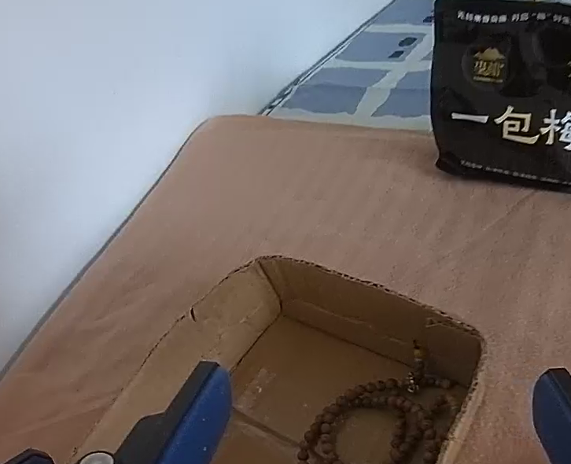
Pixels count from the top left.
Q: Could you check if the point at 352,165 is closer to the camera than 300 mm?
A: no
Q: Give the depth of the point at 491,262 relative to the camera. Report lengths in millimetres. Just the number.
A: 331
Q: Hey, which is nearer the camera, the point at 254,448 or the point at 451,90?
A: point at 254,448
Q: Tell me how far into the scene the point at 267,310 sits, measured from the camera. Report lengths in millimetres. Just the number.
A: 342
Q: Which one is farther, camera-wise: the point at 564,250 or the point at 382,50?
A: point at 382,50
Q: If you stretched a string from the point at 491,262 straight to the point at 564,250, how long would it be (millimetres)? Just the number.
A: 58
